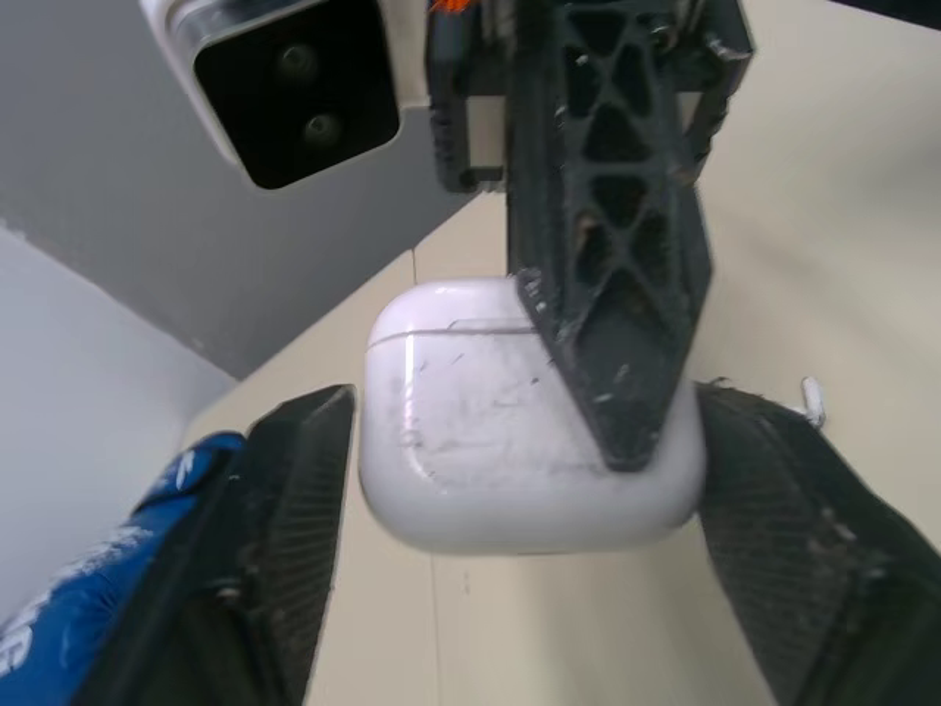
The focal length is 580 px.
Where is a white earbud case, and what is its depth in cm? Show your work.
Location: (458, 425)
Endpoints: (532, 330), (532, 553)
Size in pixels = 553 - 330 = 223 px
Physical size ≈ 3.3 cm
Distance = focal length × physical size / size in pixels = 580 × 3.3 / 223 = 8.6 cm
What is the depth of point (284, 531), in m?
0.065
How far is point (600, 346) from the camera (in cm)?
7.5
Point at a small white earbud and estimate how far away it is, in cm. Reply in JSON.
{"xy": [810, 394], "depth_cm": 22.6}
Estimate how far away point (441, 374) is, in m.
0.087
